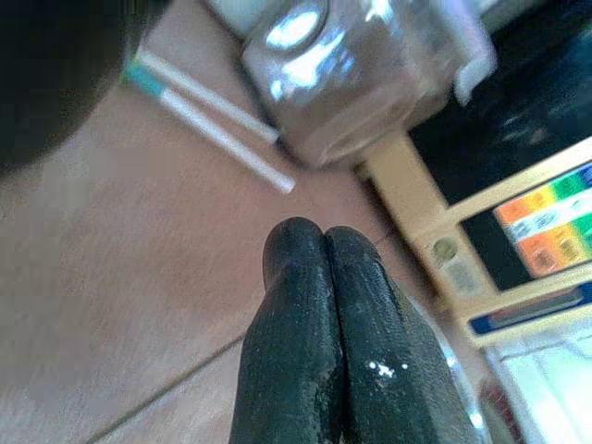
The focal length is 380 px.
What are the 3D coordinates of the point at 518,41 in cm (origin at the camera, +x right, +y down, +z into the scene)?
(16.9, -13.9, 28.2)

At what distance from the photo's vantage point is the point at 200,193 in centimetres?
19.3

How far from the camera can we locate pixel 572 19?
0.873 feet

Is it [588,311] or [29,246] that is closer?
[29,246]

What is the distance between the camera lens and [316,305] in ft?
0.205

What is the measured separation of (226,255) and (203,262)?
0.052 feet

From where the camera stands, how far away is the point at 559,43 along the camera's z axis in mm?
271

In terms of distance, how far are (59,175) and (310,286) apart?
0.122 meters

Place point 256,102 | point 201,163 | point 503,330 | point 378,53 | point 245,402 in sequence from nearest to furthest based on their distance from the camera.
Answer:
point 245,402, point 201,163, point 378,53, point 256,102, point 503,330

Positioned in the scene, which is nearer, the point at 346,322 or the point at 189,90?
the point at 346,322

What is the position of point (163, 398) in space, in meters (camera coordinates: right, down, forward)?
(-0.049, 0.064, 0.132)

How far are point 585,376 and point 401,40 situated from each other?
479 millimetres

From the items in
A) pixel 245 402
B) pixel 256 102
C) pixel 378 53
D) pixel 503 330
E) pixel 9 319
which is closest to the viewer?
pixel 245 402

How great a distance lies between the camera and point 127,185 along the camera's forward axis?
16.1 cm

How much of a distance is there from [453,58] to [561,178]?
0.446ft

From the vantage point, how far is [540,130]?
283 millimetres

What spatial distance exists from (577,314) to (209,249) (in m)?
0.307

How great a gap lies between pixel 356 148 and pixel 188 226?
156mm

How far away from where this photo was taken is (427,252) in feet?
1.126

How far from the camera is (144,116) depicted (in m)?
0.186

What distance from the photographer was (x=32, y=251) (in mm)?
121

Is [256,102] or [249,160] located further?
[256,102]

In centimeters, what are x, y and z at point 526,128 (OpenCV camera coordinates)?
(17.9, -7.3, 28.7)
